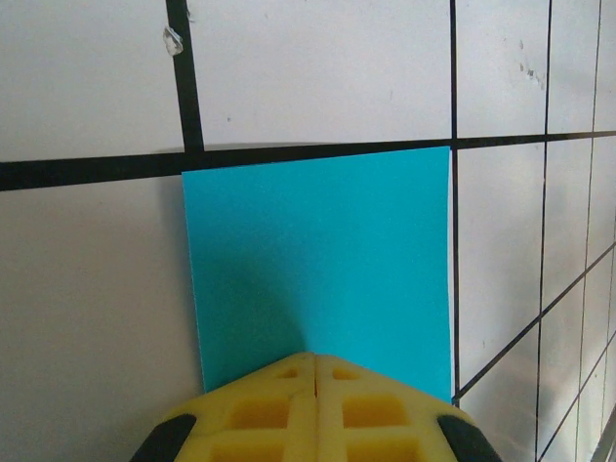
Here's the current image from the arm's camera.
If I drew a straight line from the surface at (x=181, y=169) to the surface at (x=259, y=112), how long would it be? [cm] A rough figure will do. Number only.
2

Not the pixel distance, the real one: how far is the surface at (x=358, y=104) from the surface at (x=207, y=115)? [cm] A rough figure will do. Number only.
4

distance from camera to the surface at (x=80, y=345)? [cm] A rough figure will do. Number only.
6

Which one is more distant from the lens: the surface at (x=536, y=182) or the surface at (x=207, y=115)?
surface at (x=536, y=182)

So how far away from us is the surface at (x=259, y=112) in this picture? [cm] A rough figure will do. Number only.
8

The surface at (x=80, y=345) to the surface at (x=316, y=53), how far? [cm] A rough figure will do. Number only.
8

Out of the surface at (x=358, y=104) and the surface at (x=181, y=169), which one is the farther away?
surface at (x=358, y=104)

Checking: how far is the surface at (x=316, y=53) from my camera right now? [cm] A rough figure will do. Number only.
9

